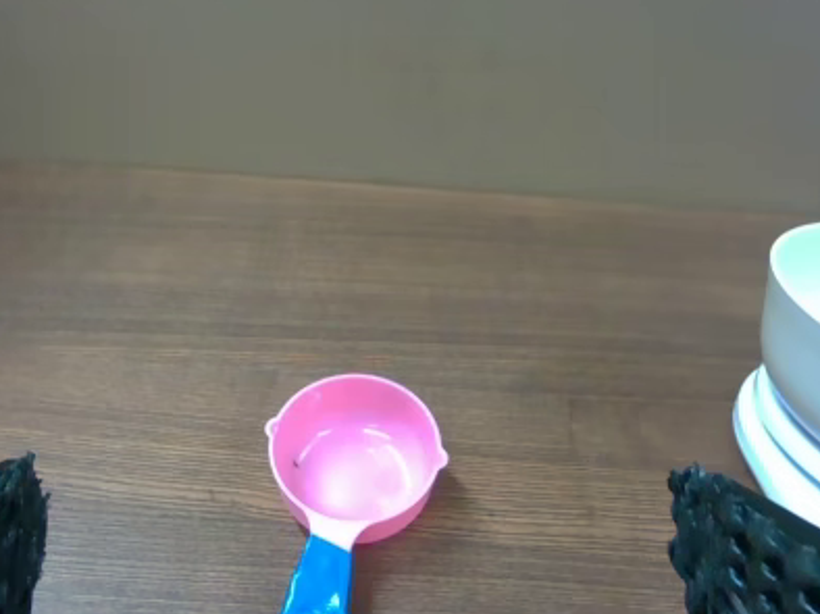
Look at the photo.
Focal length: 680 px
In the gripper's forward direction, the gap from the tips to the blue handle measures 9.2 centimeters.
The forward offset of the scoop at x=356, y=438 from the gripper's fingertips along the approach axis is 18.6 centimeters.
To line up with the blue handle, the gripper must shift left.
